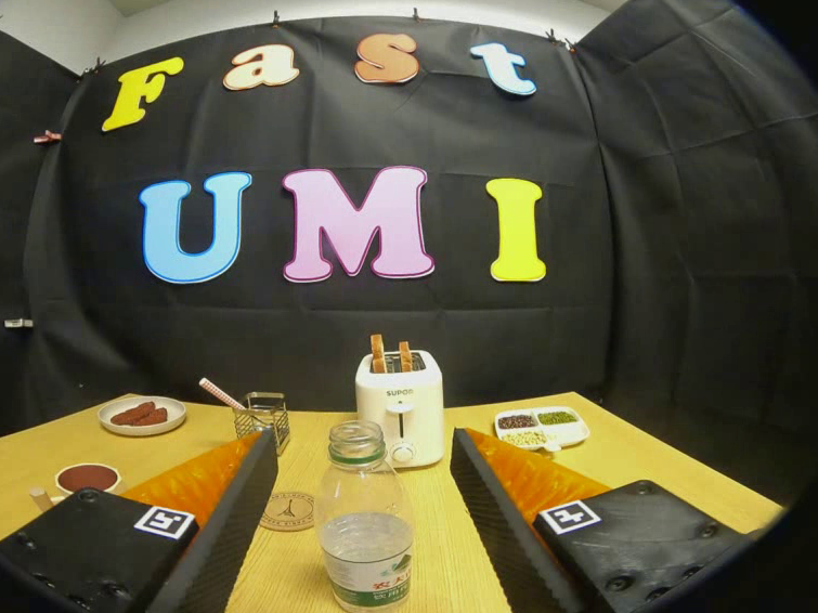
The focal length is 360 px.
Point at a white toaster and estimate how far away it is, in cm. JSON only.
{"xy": [399, 398], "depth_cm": 44.5}
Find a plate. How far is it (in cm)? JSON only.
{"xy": [125, 403], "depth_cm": 63.6}
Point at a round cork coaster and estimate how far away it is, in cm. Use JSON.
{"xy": [288, 513], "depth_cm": 32.4}
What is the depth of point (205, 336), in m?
0.811
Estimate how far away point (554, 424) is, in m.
0.504
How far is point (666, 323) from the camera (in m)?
0.680
